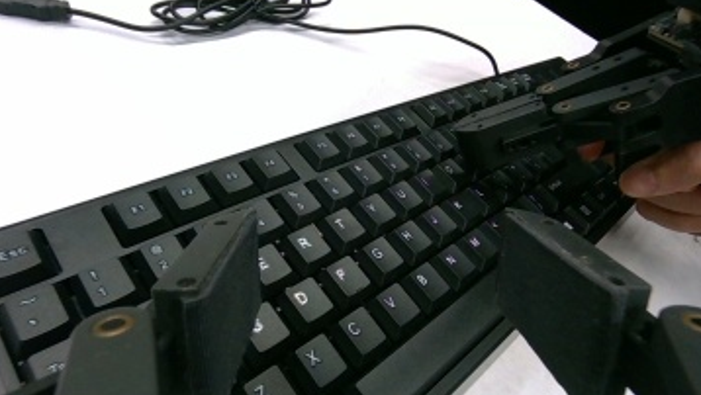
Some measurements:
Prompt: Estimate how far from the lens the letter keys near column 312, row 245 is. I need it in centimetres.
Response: roughly 16.3 cm

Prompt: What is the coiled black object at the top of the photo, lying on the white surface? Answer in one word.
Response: Cable

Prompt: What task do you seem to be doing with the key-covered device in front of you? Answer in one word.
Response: Typing

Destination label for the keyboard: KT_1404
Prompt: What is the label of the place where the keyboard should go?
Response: The keyboard should go to the place labelled KT_1404.

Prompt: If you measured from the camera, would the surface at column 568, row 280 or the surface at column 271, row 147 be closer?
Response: the surface at column 568, row 280

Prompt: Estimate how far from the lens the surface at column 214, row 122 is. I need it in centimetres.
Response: roughly 22.4 cm

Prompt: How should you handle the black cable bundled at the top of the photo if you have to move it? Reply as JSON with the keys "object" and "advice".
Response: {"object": "black cable", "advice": "Grip it gently and lift it without tugging, so that it doesn't pull on whatever it's attached to."}

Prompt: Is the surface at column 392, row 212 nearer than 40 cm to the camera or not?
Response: yep

